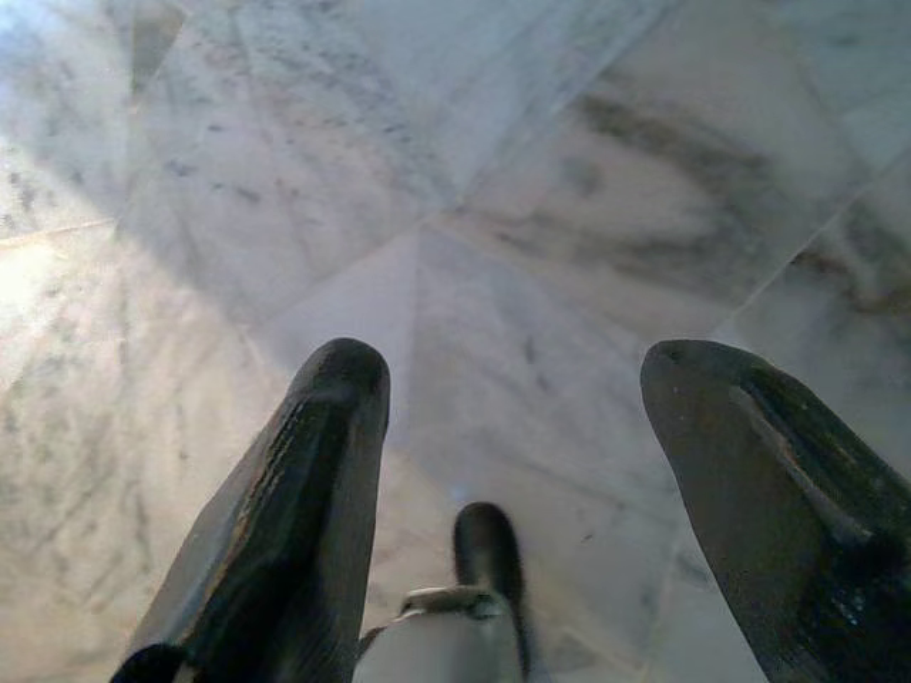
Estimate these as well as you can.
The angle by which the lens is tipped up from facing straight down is 9°.
